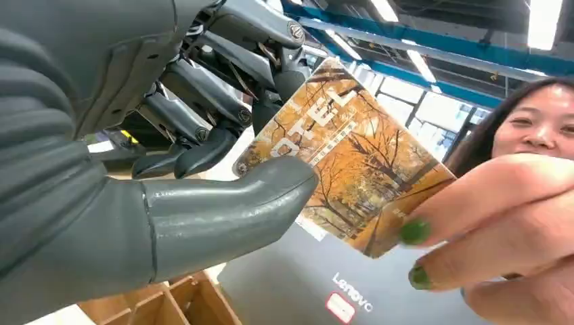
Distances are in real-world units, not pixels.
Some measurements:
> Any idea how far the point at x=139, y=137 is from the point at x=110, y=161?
About 149 mm apart.
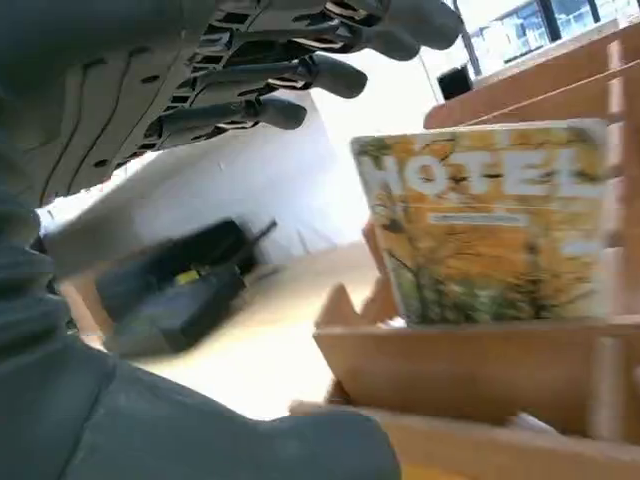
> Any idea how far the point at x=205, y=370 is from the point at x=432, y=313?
About 285 mm apart.
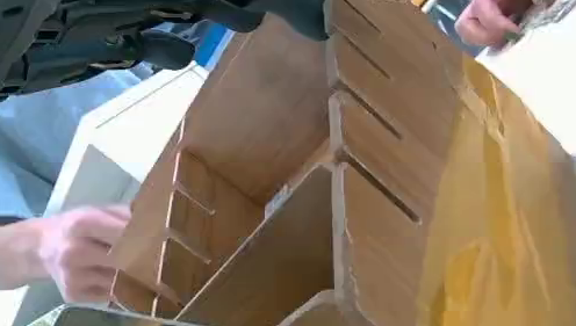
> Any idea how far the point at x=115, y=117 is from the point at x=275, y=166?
About 285 mm apart.
